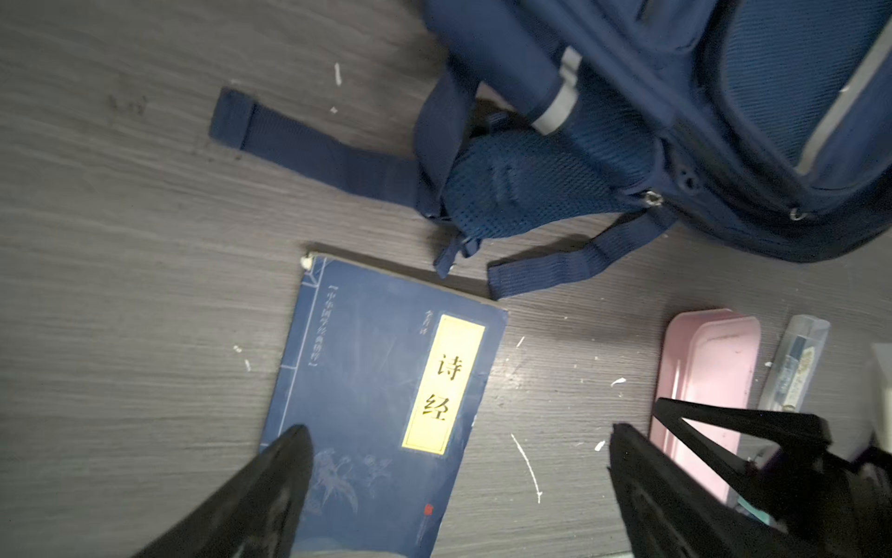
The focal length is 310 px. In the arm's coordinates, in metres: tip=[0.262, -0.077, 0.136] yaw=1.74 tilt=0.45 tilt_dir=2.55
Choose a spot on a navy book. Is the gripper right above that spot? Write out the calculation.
Navy book: at (380, 410)
Where the gripper would land: (399, 332)
Gap right in the image: about -0.013 m
Gap up in the image: about -0.046 m
Image right, in the arm's axes = (cos(yaw), sin(yaw)) = (cos(1.74), sin(1.74)) = (-0.168, 0.986)
Image up, in the arm's axes = (-sin(yaw), cos(yaw)) = (-0.986, -0.168)
Move = gap right * image right + gap up * image up = -0.013 * (-0.168, 0.986) + (-0.046) * (-0.986, -0.168) = (0.048, -0.005) m
New position = tip + move = (0.262, -0.077) + (0.048, -0.005) = (0.310, -0.082) m
Distance to move = sqrt(0.048^2 + (-0.005)^2) = 0.048 m
Lined up (within 0.02 m)? 0.048 >= 0.02, so no
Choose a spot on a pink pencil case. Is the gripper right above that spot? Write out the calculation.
Pink pencil case: at (704, 376)
Where the gripper would land: (399, 332)
Gap right in the image: about 0.253 m
Gap up in the image: about -0.059 m
Image right, in the arm's axes = (cos(yaw), sin(yaw)) = (cos(1.74), sin(1.74)) = (-0.168, 0.986)
Image up, in the arm's axes = (-sin(yaw), cos(yaw)) = (-0.986, -0.168)
Move = gap right * image right + gap up * image up = 0.253 * (-0.168, 0.986) + (-0.059) * (-0.986, -0.168) = (0.016, 0.259) m
New position = tip + move = (0.262, -0.077) + (0.016, 0.259) = (0.278, 0.182) m
Distance to move = sqrt(0.016^2 + 0.259^2) = 0.259 m
Lined up (within 0.02 m)? 0.259 >= 0.02, so no
